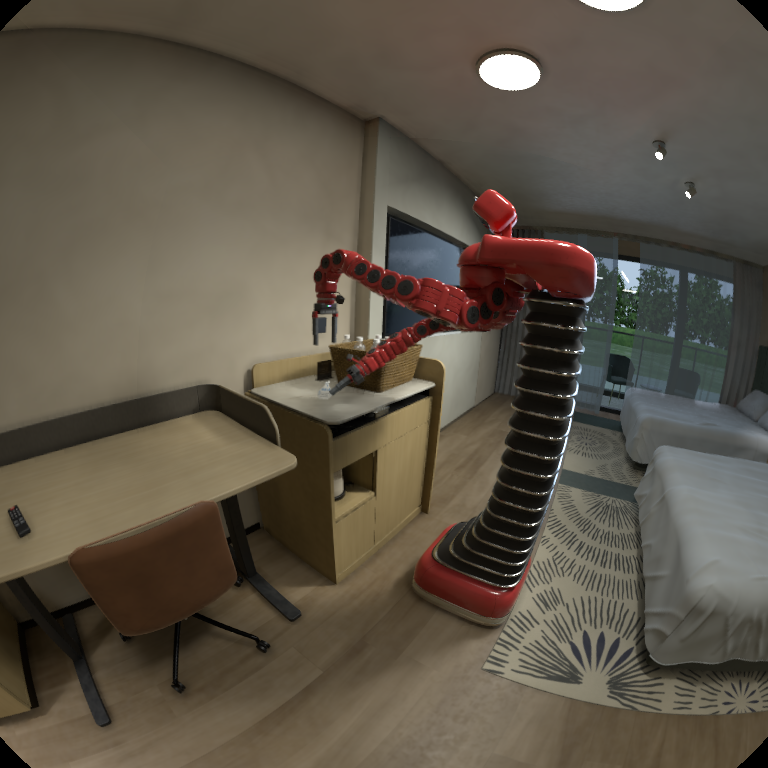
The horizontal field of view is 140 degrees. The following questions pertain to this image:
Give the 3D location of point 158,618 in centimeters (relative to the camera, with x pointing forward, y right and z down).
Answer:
(53.2, -62.0, 64.5)

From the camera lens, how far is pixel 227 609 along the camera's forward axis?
1082 mm

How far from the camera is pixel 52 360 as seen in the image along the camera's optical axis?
705 mm

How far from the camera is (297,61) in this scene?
0.981 meters

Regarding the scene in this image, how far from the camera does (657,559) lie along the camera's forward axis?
3.232 feet

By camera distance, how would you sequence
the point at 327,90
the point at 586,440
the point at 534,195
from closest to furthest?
the point at 327,90, the point at 534,195, the point at 586,440

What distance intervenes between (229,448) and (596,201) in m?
3.863

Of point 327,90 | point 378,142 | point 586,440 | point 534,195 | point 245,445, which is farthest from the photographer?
point 586,440

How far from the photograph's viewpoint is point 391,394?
149.8cm

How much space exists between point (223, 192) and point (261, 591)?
1.904 m

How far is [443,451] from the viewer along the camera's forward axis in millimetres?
2882

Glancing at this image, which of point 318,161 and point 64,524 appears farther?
point 318,161

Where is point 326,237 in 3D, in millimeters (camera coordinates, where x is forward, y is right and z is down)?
(1727, -345, -879)

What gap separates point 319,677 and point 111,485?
3.376 ft

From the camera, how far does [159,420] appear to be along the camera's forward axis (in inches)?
44.23

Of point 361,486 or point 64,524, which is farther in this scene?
point 361,486

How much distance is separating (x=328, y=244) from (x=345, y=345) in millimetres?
647

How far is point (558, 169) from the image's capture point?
6.604ft

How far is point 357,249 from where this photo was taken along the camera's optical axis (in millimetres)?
1958

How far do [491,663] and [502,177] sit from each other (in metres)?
3.629

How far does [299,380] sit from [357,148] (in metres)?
1.612

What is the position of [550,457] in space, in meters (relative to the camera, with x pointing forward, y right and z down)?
(0.894, 0.534, 0.236)
